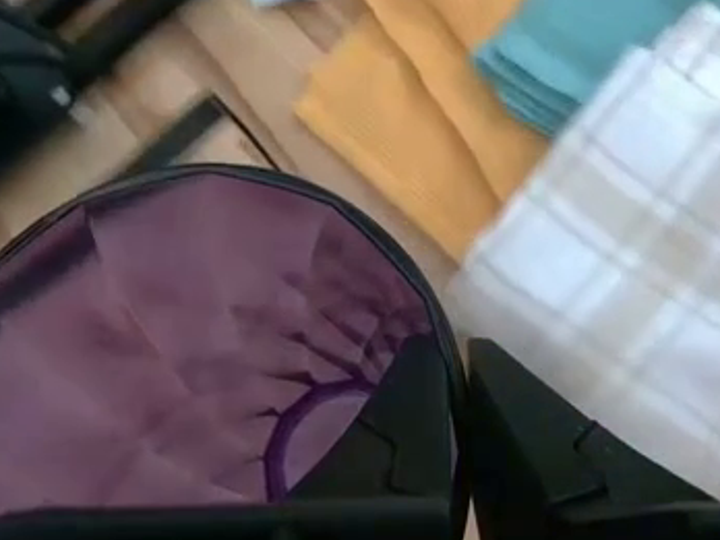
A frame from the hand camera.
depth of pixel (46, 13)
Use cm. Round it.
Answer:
Approx. 43 centimetres
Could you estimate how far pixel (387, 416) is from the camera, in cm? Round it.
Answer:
Approx. 8 centimetres
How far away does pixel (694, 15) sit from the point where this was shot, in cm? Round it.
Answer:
Approx. 29 centimetres
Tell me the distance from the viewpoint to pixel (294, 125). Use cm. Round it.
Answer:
Approx. 38 centimetres
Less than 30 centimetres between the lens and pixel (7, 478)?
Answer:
Yes
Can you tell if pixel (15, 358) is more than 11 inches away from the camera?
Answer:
No
